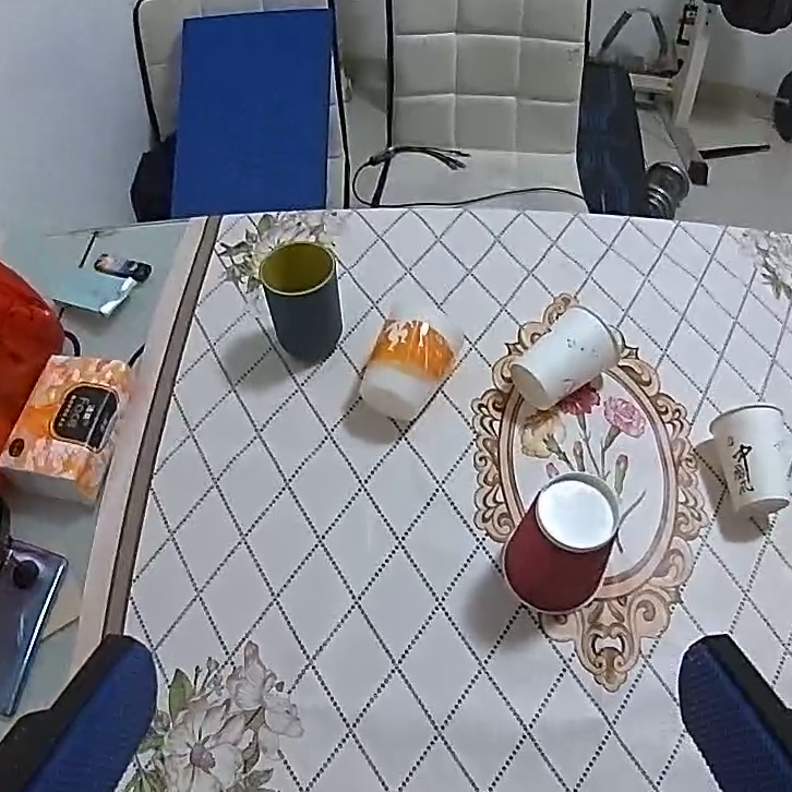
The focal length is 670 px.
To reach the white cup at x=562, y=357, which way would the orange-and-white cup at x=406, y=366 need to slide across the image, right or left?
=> right
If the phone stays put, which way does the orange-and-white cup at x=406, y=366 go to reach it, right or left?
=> left
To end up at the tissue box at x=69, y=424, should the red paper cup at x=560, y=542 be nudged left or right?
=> left
